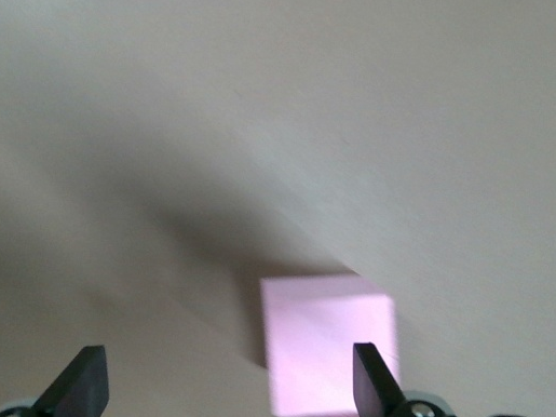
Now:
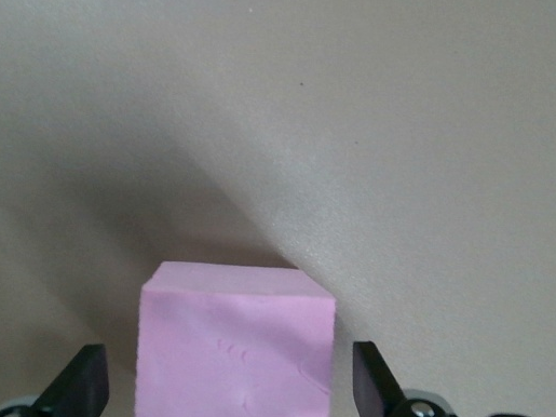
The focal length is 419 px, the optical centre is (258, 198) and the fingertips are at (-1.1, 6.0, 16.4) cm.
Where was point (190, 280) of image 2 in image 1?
[291, 292]
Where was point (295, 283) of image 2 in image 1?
[359, 286]
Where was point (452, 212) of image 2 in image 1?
[469, 220]
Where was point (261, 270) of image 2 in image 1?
[334, 279]
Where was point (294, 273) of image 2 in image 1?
[356, 279]
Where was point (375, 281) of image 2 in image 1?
[416, 277]
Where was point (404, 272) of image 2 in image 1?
[437, 268]
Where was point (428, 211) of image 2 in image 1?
[449, 221]
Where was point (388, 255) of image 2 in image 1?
[423, 257]
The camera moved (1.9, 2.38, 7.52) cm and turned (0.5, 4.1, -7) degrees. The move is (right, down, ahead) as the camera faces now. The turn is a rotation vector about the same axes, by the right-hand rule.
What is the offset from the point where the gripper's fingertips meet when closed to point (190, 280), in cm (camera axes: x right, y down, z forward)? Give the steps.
Same point in image 1: (291, 292)
Lens distortion: small
With the camera's turn undone = (291, 292) rotated by (-0.5, -4.1, 7) degrees = (249, 297)
Parallax in x = 249 - 190 = 59 px
Pixels from centre = 249 - 258 = -9 px
Depth = (focal length × move right - pixels from centre × move ahead) / parallax = (419 × 1.9 - (-9) × 7.52) / 59 = (796.1 - (-67.68)) / 59 = 863.78 / 59 = 14.6 cm
Right of the camera = (x - centre x) × depth / focal length = (190 - 258) × 14.6 / 419 = -2.4 cm
Down from the camera = (y - centre y) × depth / focal length = (280 - 198) × 14.6 / 419 = 2.9 cm
From the fingertips = (right, down, depth) - fingertips = (-2.4, 2.9, 14.6) - (-1.1, 6.0, 16.4) = (-1.3, -3.1, -1.8) cm
Is that point where the fingertips would close? no
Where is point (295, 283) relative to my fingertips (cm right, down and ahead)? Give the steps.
Same point in image 1: (359, 286)
Lens distortion: small
With the camera's turn undone = (359, 286) rotated by (-0.5, -4.1, 7) degrees = (317, 298)
Parallax in x = 317 - 295 = 22 px
Pixels from centre = 317 - 258 = 59 px
Depth = (focal length × move right - pixels from centre × move ahead) / parallax = (419 × 1.9 - 59 × 7.52) / 22 = (796.1 - 443.68) / 22 = 352.42 / 22 = 16.0 cm
Right of the camera = (x - centre x) × depth / focal length = (295 - 258) × 16.0 / 419 = 1.4 cm
Down from the camera = (y - centre y) × depth / focal length = (283 - 198) × 16.0 / 419 = 3.2 cm
From the fingertips = (right, down, depth) - fingertips = (1.4, 3.2, 16.0) - (-1.1, 6.0, 16.4) = (2.5, -2.8, -0.4) cm
Is that point where the fingertips would close? no
